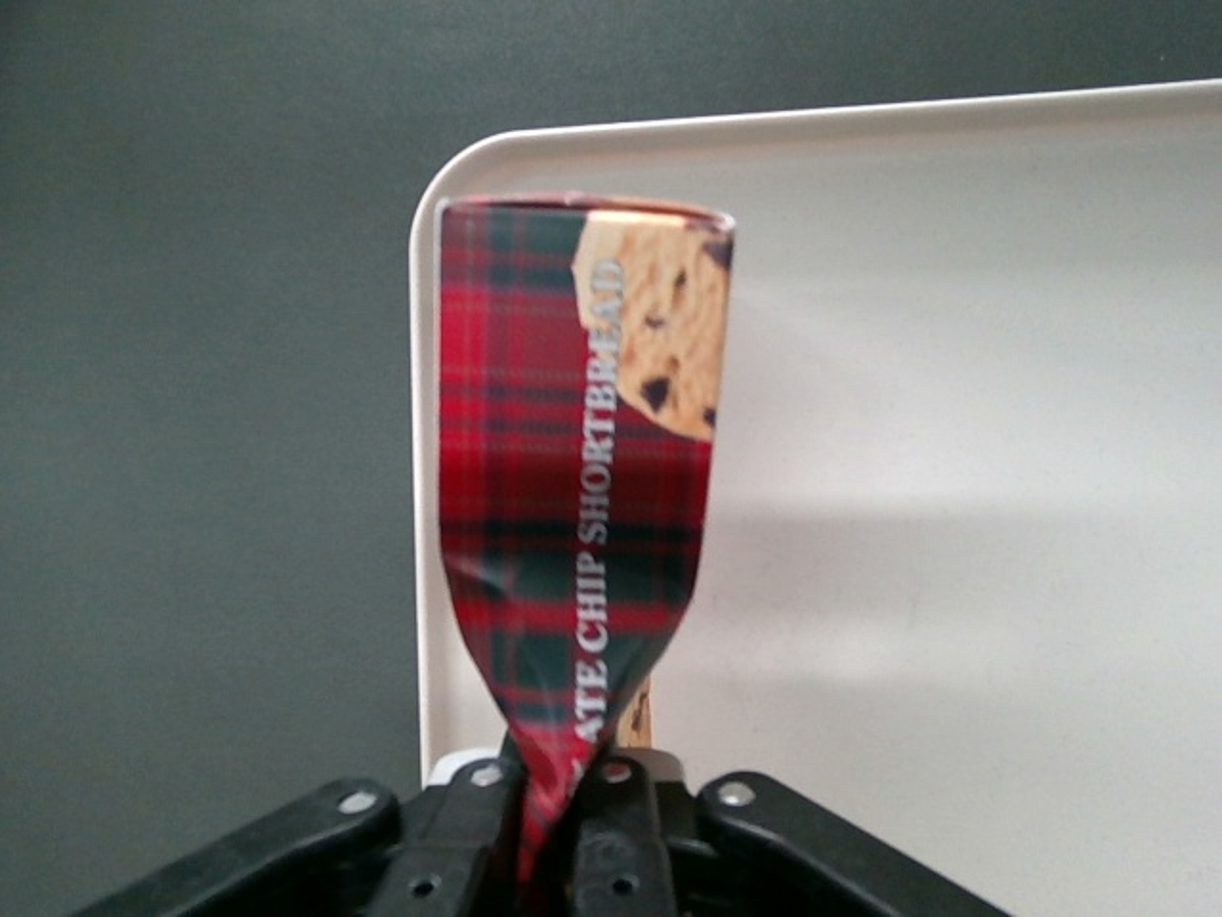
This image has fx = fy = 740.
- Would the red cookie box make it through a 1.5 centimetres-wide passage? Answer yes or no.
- no
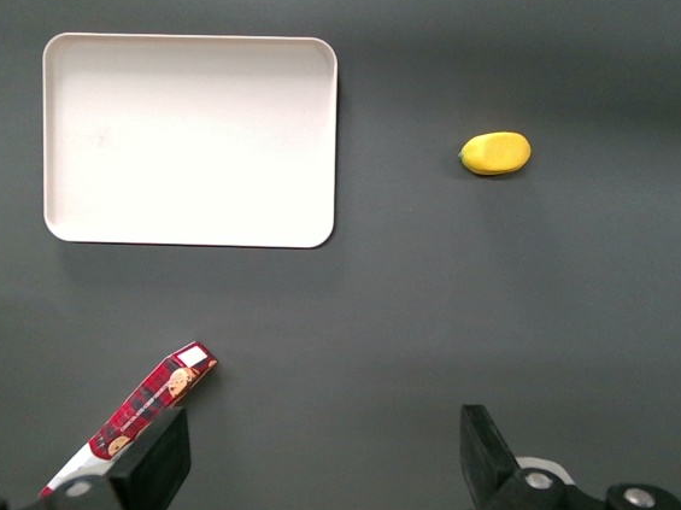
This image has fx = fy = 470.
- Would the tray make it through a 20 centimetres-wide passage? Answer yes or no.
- no
